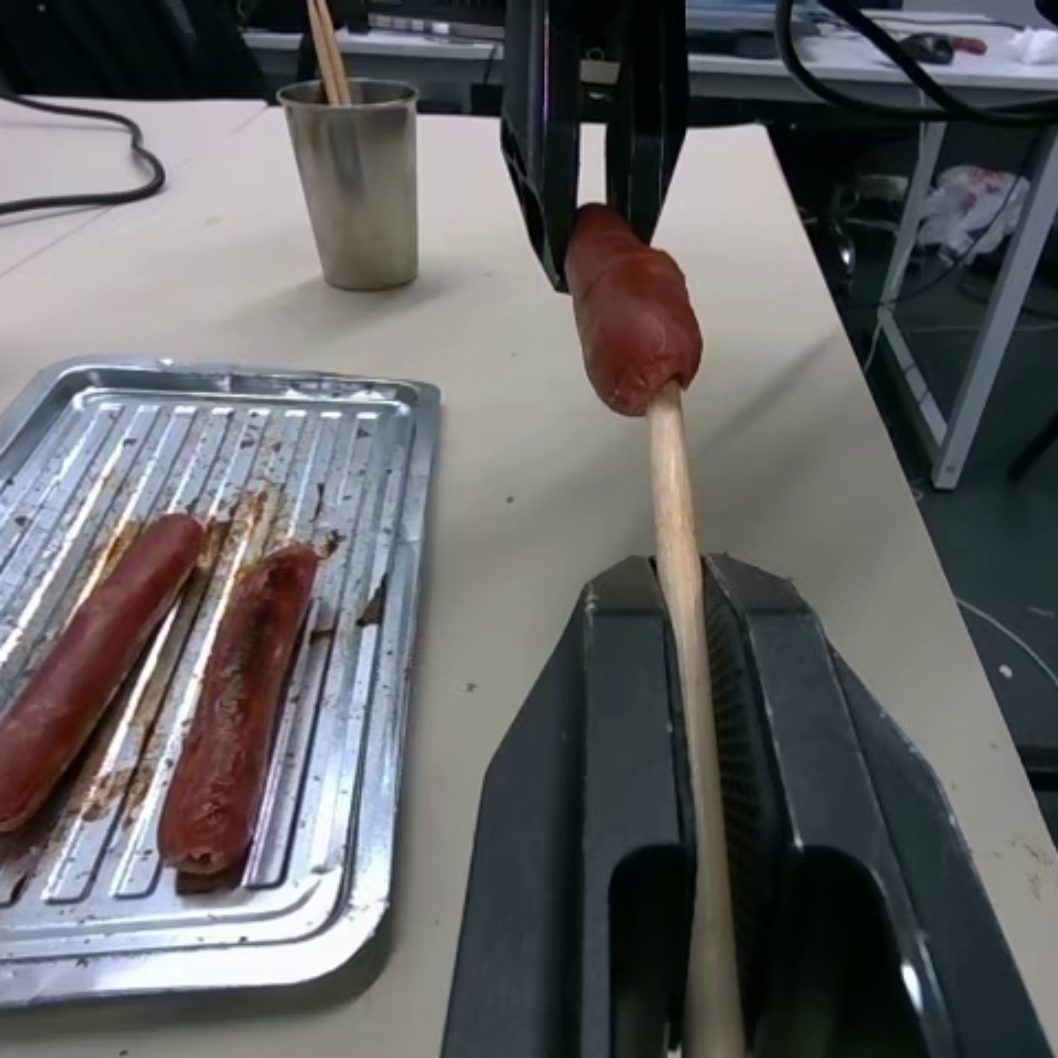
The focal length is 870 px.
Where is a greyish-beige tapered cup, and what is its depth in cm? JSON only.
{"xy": [364, 186], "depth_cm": 39.1}
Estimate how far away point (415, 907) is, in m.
0.167
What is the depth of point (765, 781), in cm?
6.4
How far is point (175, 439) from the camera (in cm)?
29.3
